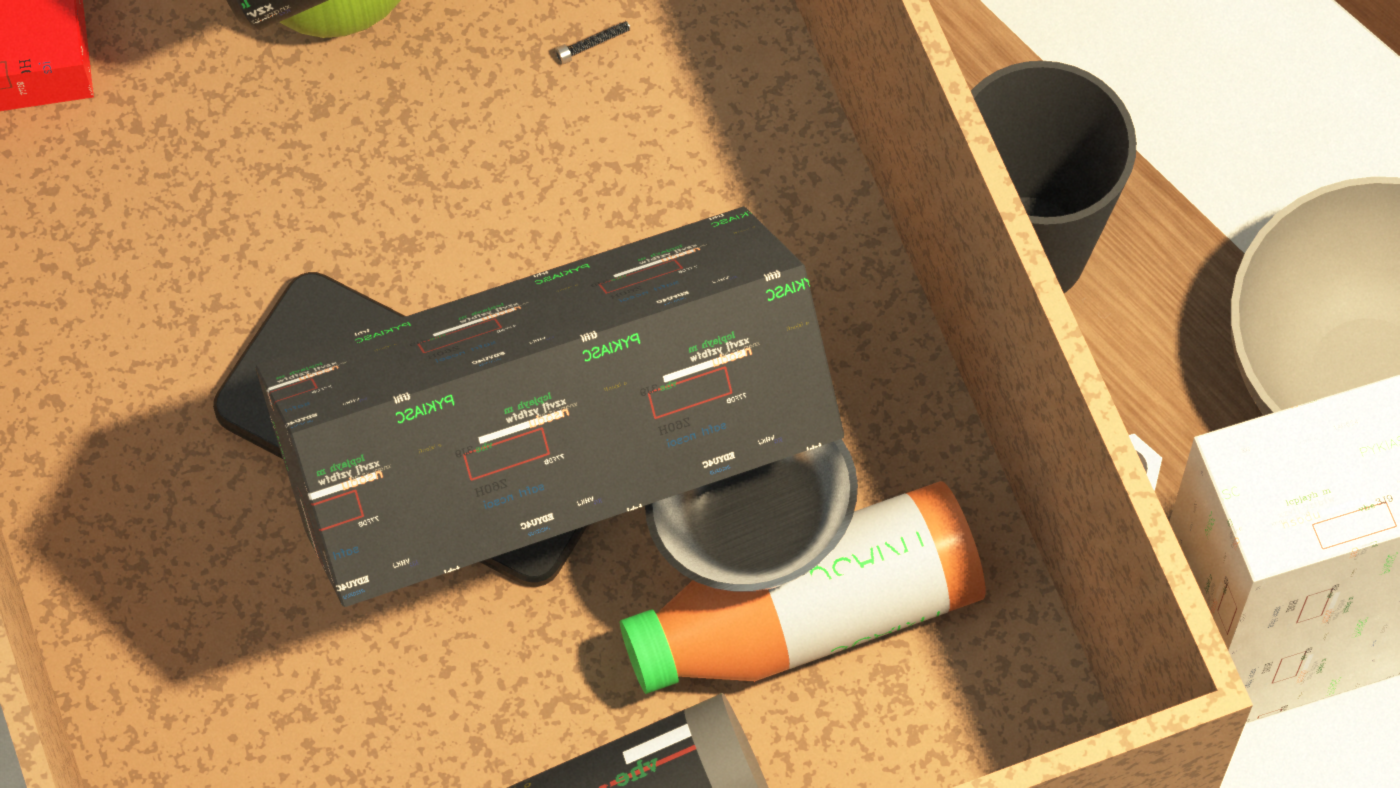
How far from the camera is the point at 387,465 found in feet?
4.355

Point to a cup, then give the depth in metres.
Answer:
[1060,153], 1.494 metres

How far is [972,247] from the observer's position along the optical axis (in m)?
1.400

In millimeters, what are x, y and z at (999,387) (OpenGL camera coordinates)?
(116, 3, -1436)

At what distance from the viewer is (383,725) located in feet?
4.718

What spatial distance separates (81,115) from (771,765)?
0.404 m

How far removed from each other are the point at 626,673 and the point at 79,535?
22.5cm

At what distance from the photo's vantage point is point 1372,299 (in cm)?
150.5

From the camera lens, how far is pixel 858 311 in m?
1.508

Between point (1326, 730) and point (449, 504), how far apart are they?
36.0 cm

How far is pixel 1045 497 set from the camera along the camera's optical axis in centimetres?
142.3

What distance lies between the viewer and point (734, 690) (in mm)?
1443

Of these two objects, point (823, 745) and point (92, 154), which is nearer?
point (823, 745)

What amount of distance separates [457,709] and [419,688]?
0.057ft

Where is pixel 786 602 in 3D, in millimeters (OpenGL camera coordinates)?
(33, -79, -1407)

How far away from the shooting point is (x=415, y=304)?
4.957 feet

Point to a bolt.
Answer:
[590, 42]

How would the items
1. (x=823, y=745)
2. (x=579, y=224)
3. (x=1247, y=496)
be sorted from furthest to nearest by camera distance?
(x=579, y=224) > (x=823, y=745) > (x=1247, y=496)

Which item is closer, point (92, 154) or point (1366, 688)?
point (1366, 688)
